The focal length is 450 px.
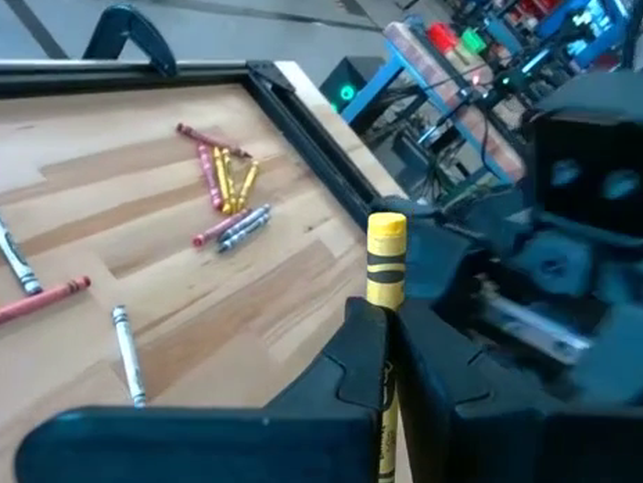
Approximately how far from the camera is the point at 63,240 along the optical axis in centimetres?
35.0

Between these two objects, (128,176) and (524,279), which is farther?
(128,176)

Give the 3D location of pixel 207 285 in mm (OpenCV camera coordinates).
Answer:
(-102, 39, 409)

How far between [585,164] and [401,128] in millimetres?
2554

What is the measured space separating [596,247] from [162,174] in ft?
1.31

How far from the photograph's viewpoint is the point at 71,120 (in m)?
0.42

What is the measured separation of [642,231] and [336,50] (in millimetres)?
3792

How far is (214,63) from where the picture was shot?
59.3cm

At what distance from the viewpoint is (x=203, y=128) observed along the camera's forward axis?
530 mm

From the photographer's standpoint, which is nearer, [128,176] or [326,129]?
[128,176]

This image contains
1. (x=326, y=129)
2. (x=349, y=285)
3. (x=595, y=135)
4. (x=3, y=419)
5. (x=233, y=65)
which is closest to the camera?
(x=595, y=135)

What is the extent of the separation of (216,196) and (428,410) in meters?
0.43

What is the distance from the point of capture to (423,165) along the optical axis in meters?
2.51

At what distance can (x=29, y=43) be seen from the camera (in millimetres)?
1637

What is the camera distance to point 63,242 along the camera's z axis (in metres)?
0.35

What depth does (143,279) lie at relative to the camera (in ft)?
1.22

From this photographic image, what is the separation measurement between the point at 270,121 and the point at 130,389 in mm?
422

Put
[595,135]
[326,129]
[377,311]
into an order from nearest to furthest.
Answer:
[377,311], [595,135], [326,129]

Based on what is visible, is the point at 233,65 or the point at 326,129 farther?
the point at 326,129

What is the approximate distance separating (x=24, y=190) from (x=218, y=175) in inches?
7.28

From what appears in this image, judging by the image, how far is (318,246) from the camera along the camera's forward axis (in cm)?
54.0

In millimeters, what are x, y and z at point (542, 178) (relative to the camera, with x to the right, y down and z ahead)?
(80, -23, 157)

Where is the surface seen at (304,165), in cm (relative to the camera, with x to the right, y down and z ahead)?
(-2.3, -10.4, 62.1)
